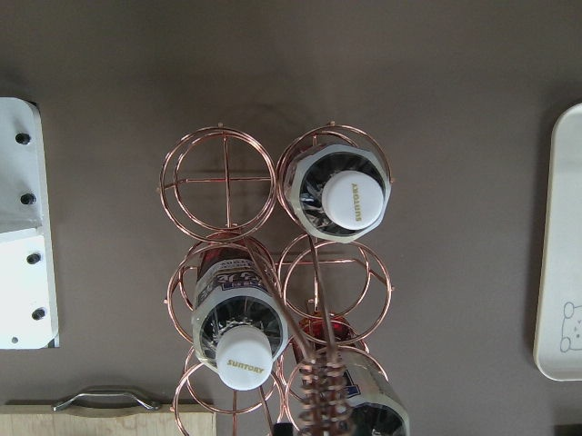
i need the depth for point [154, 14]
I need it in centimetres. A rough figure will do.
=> About 41 cm from the camera.
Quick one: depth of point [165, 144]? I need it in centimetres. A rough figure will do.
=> About 43 cm from the camera.
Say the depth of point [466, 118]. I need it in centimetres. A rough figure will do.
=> I'd say 44 cm.
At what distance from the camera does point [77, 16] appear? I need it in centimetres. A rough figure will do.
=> About 41 cm from the camera.
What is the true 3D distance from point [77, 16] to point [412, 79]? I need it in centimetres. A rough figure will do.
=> Approximately 34 cm.
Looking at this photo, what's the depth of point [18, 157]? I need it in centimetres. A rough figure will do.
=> Looks like 41 cm.
